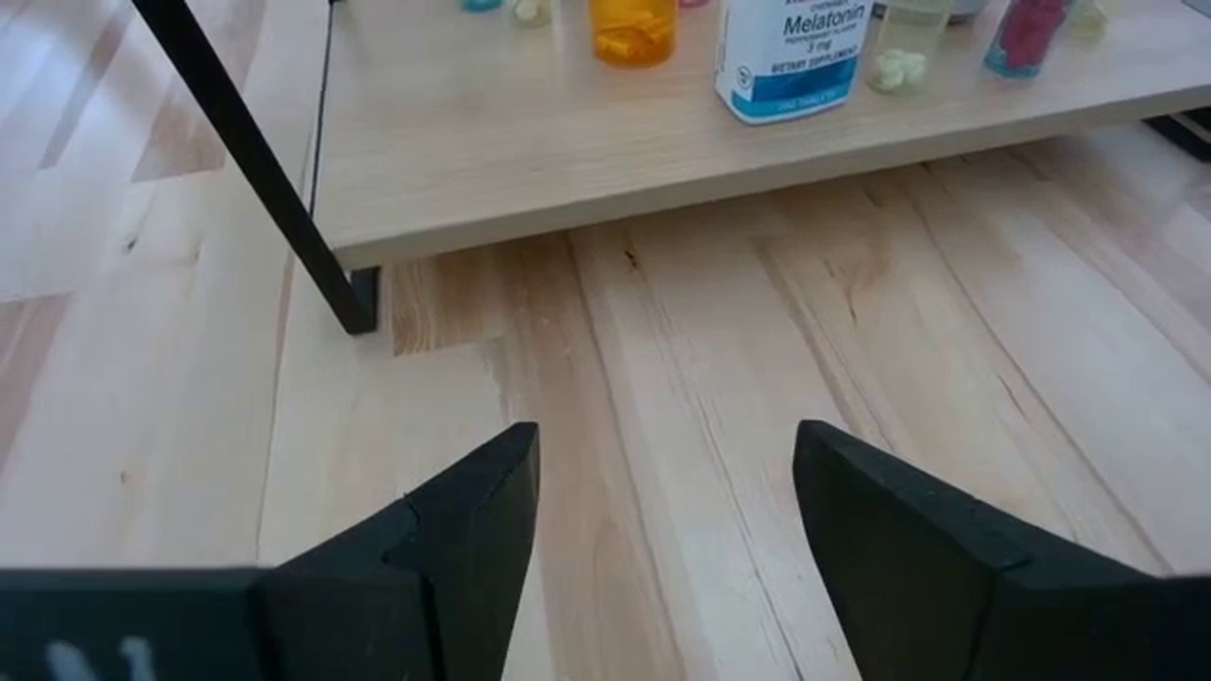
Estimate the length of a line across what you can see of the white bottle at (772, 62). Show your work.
Actual size ≈ 5.4 cm
Endpoints: (716, 62), (858, 62)
Size in pixels = 858 - 716 = 142 px
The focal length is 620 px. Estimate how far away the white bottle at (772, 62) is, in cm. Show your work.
Depth = focal length * actual size / size in pixels = 620 * 5.4 / 142 = 23.6 cm
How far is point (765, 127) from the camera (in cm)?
24.7
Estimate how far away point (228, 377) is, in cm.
23.8
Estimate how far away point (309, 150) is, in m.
0.324
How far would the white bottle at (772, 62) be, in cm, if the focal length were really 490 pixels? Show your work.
Depth = focal length * actual size / size in pixels = 490 * 5.4 / 142 = 18.6 cm
